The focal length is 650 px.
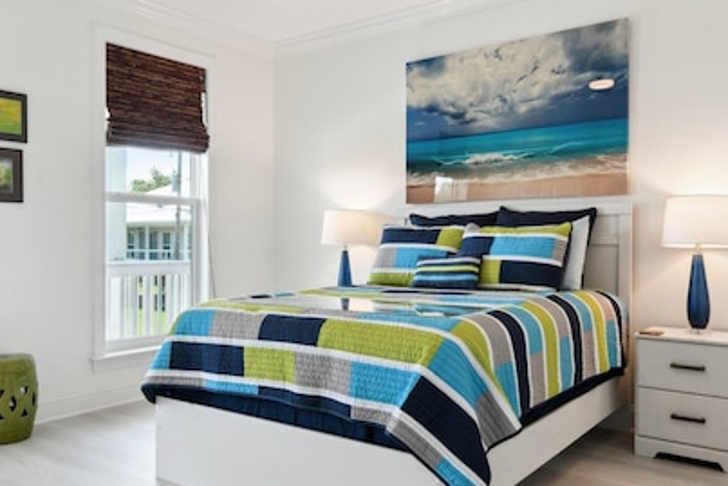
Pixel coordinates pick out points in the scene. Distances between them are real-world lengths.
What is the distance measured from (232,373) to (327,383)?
0.47 metres

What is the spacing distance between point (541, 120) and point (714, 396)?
1.80 meters

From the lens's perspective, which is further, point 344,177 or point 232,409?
point 344,177

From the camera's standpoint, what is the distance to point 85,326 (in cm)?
390

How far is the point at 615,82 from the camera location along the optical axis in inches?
142

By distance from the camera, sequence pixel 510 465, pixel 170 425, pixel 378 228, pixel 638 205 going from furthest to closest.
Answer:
pixel 378 228, pixel 638 205, pixel 170 425, pixel 510 465

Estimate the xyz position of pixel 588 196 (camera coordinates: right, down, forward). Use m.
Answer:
(1.27, -0.27, 3.71)

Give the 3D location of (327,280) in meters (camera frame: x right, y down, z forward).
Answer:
(-0.27, 0.29, 4.89)

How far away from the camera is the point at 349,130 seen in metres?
4.79

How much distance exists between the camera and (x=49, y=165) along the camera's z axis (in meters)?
3.74

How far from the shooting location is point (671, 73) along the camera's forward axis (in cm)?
346

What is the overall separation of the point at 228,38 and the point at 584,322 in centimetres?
331

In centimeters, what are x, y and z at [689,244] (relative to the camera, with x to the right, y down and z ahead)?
(152, 1, 304)

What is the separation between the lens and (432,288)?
3.42 m

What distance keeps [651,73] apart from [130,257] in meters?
3.32

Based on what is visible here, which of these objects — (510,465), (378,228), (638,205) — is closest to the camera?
(510,465)

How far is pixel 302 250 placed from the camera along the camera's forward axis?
5.05m

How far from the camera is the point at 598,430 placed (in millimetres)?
3510

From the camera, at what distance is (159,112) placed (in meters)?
4.34

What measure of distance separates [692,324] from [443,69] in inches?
85.8

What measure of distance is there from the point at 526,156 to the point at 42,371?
306 cm

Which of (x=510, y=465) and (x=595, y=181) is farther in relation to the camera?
(x=595, y=181)
